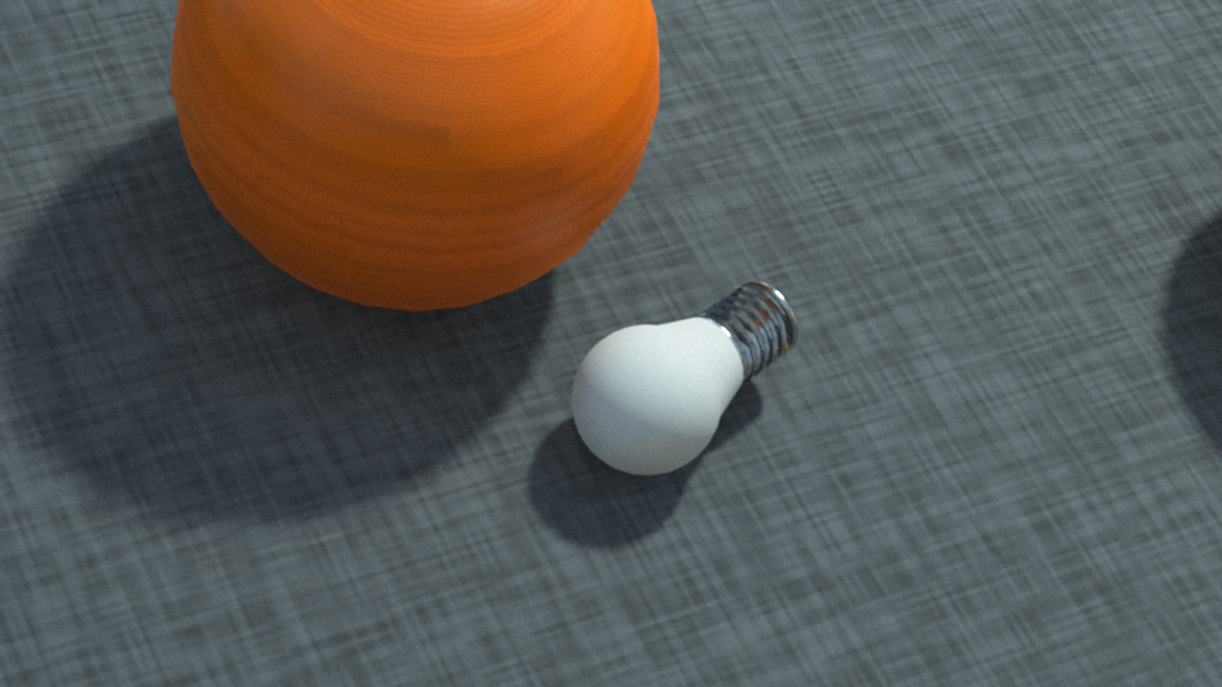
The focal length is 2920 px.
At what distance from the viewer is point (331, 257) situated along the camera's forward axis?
0.455m

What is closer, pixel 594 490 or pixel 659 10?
pixel 594 490

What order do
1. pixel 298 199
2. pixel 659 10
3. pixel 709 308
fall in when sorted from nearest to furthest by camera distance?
1. pixel 298 199
2. pixel 709 308
3. pixel 659 10

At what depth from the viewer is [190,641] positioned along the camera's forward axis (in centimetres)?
44.5

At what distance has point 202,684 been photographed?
1.446 feet

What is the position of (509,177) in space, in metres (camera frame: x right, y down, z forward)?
(-0.015, -0.025, 0.445)

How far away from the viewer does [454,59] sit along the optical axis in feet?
1.435

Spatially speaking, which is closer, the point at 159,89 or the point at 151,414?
the point at 151,414

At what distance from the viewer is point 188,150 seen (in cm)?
46.8

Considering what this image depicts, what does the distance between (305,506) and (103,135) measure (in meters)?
0.083

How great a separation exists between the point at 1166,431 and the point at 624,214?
101 millimetres

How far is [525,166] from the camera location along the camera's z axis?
17.55 inches

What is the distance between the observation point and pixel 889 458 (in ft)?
1.607

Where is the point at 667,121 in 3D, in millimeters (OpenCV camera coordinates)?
(10, -40, 528)

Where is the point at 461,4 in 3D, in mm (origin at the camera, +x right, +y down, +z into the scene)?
(-22, -51, 439)

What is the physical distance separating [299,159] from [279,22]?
0.069ft

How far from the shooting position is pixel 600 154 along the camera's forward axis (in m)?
0.455

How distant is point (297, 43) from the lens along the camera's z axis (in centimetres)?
44.0

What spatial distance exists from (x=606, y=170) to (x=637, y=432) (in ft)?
0.137

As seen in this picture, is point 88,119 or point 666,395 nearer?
point 666,395

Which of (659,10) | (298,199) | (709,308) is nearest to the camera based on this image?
(298,199)

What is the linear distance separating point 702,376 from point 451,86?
0.212 ft

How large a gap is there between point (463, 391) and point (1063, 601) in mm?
104
